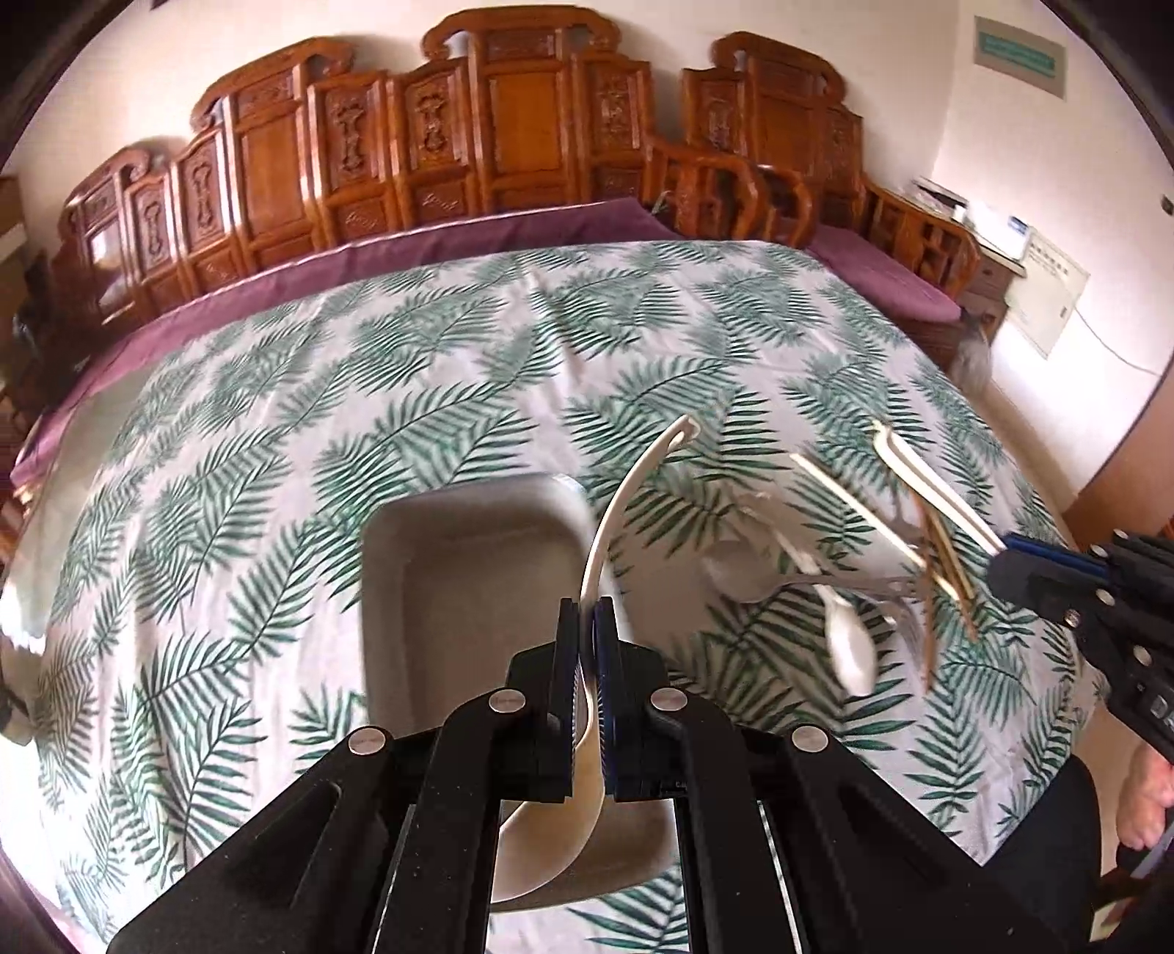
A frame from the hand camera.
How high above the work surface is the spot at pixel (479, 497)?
4.4 centimetres
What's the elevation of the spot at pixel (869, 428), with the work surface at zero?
0.0 centimetres
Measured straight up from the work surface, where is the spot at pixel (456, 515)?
3.3 centimetres
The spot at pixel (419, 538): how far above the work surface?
2.3 centimetres
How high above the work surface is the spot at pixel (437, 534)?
2.2 centimetres
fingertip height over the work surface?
11.6 centimetres
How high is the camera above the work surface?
24.1 centimetres
